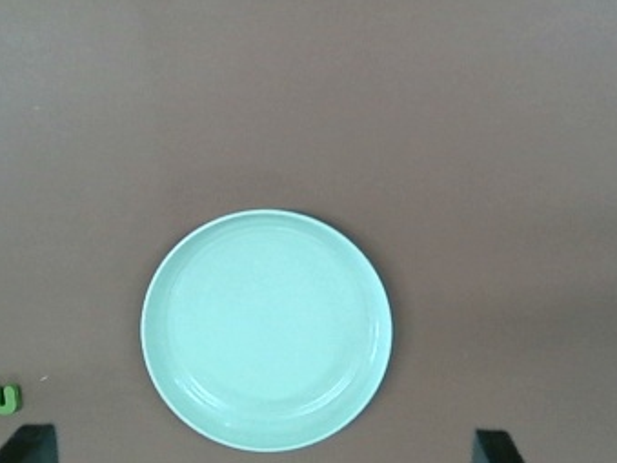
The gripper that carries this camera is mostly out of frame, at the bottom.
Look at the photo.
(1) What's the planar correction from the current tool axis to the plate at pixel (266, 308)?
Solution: 27 mm to the left, 85 mm down
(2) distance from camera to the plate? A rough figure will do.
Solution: 572 mm
